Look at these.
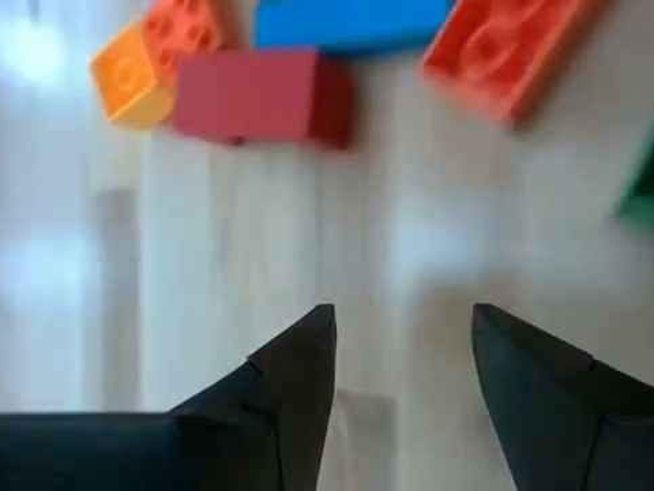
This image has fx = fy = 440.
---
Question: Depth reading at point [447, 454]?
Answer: 15.1 cm.

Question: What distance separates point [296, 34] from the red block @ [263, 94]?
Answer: 2.9 cm.

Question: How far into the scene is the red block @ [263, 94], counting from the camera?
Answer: 15.1 cm.

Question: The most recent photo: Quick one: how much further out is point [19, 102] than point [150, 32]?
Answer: 7.9 cm.

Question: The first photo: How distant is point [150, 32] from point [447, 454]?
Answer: 20.0 cm.

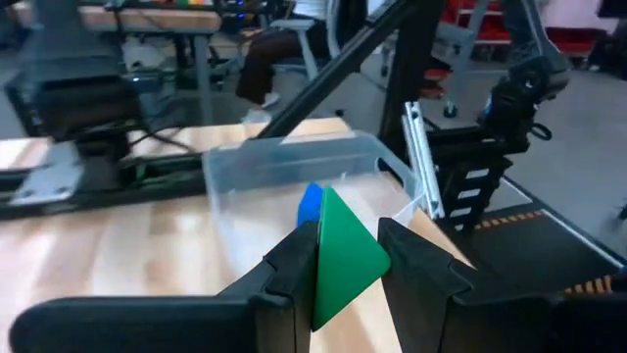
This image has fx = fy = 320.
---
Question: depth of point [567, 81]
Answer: 44.8 cm.

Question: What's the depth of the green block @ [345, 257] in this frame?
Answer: 8.7 cm.

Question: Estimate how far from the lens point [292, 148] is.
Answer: 39.0 cm.

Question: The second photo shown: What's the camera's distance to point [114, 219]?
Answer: 34.4 cm.

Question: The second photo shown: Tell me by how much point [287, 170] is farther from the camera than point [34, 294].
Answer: 14.0 cm.

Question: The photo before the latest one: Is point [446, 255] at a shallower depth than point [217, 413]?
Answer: No.

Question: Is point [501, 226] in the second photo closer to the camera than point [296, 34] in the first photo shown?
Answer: No.

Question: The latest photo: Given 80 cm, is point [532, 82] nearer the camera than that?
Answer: Yes.

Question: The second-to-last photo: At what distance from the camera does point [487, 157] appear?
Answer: 14.5 cm.

